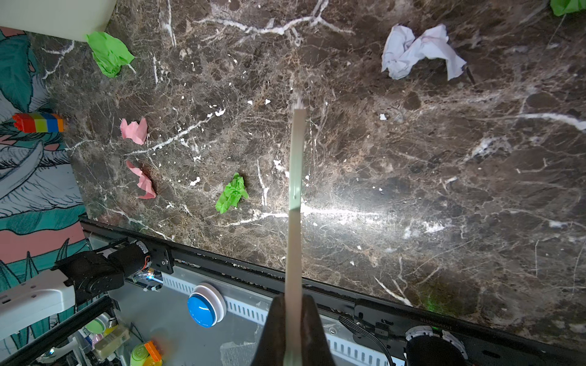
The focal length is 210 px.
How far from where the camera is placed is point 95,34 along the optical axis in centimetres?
33.4

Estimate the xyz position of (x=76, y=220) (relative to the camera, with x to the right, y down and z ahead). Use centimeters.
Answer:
(-66.2, 8.5, 63.3)

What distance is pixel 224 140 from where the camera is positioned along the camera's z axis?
1.081 feet

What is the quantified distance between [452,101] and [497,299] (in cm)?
21.1

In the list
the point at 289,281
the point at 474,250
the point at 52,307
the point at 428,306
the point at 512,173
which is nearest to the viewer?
the point at 289,281

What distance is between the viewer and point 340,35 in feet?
0.743

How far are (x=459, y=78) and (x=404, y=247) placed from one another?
180mm

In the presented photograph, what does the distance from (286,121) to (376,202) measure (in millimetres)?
153

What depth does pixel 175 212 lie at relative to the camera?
1.416 feet

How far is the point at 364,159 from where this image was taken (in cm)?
25.0

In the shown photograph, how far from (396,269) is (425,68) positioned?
0.722 ft

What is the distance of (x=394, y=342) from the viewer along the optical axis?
0.283 meters

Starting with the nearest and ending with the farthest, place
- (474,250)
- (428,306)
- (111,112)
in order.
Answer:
(474,250) → (428,306) → (111,112)

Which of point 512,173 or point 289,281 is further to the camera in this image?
point 512,173

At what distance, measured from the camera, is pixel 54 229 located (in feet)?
1.943

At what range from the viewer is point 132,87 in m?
0.384

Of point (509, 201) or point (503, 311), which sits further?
point (503, 311)

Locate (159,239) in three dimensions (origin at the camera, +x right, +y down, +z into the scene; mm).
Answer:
(-311, 108, 486)

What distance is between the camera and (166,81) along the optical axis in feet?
1.136

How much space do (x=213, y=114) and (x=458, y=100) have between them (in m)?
0.314

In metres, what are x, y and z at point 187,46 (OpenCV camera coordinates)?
(-0.157, -0.204, 0.312)

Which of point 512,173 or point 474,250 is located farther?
point 474,250

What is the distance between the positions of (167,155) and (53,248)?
53.8cm
